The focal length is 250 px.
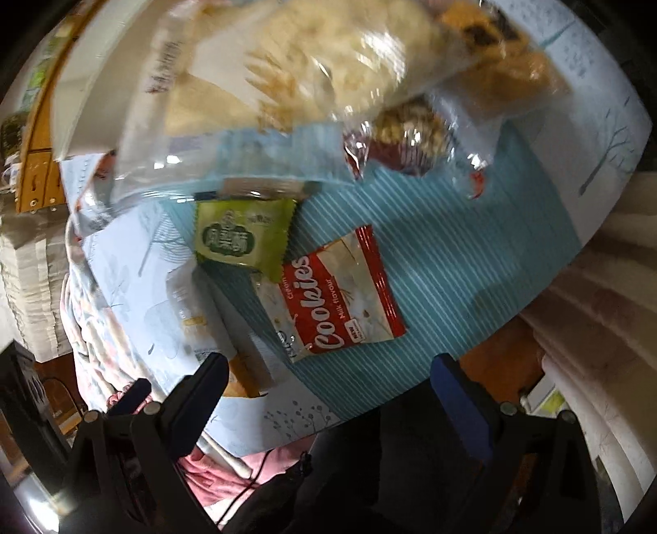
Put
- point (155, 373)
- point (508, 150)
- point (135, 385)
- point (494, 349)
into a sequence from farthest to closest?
point (494, 349) → point (155, 373) → point (135, 385) → point (508, 150)

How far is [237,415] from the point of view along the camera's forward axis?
24.1 centimetres

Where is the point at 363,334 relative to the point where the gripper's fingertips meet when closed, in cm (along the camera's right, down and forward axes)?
(2.3, 0.0, 4.6)

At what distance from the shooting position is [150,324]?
242 mm

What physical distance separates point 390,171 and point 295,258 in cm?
8.7

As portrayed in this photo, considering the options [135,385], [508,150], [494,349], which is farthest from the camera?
[494,349]

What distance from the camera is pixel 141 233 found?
0.208 meters

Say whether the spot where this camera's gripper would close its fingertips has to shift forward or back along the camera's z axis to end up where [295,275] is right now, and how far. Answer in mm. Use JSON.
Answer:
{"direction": "forward", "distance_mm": 46}

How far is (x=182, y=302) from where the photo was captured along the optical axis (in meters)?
0.188

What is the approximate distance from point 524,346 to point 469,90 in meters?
1.116

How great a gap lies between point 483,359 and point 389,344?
950mm

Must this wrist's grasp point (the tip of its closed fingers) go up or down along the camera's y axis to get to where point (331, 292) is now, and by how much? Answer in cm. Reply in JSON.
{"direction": "up", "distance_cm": 3.0}

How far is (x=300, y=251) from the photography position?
17.1 centimetres

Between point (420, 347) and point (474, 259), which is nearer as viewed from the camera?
point (474, 259)

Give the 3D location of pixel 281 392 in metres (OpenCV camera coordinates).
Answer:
(-0.043, 0.100, 0.212)

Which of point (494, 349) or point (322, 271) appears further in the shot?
point (494, 349)

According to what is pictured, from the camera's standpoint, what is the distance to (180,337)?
22.9 centimetres

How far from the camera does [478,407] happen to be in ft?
0.220

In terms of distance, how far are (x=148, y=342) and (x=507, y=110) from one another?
404 mm

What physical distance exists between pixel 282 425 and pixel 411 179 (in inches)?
9.78

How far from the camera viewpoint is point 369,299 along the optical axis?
0.168 metres

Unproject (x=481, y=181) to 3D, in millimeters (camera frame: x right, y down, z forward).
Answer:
(96, -64, 129)

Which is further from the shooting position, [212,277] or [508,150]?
[212,277]

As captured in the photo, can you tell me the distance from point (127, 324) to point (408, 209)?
35.9 cm

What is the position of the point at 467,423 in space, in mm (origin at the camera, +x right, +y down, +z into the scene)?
(50, 51, 71)

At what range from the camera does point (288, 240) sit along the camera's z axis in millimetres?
171

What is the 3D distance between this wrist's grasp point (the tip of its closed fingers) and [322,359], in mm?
67
